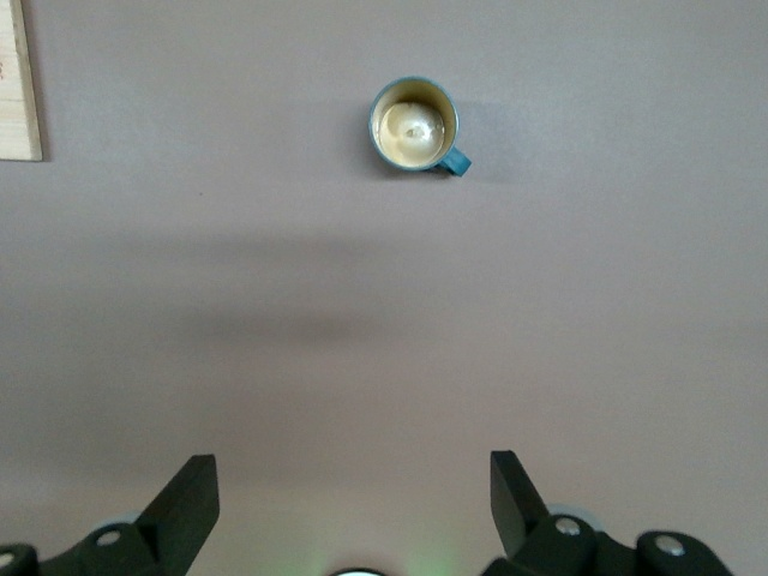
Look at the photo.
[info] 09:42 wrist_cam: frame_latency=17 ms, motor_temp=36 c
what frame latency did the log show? the log showed a frame latency of 17 ms.
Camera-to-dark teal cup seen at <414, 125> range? About 52 centimetres from the camera.
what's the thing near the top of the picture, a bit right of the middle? it's a blue mug with a handle.
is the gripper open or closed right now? the gripper is open, with its two fingers spread wide apart.
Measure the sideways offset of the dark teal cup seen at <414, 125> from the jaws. My estimate is 4 centimetres right.
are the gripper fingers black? yes, they're black
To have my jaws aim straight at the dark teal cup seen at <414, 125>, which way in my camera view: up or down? Shift up.
